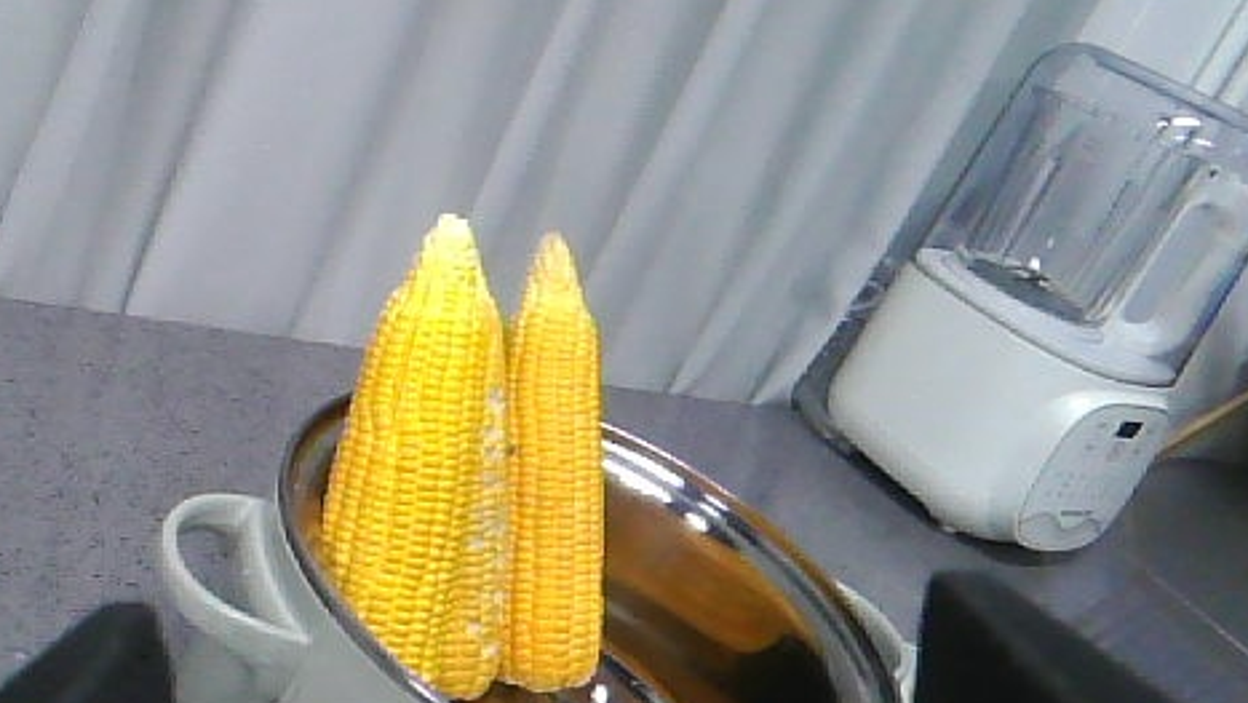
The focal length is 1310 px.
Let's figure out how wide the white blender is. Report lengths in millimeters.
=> 215 millimetres
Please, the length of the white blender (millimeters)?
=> 357 millimetres
